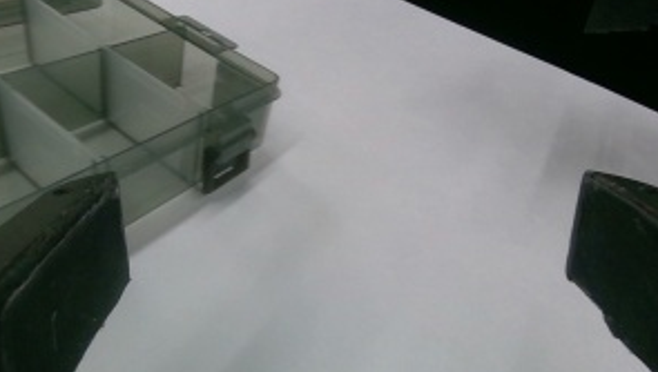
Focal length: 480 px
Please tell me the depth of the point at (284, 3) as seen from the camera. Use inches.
15.6 inches
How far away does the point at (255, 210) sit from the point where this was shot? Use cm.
21.2 centimeters
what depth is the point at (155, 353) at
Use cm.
15.3 centimeters
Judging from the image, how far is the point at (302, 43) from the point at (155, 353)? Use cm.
25.6 centimeters
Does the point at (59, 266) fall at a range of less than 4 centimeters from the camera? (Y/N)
N
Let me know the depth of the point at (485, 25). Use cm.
80.7 centimeters
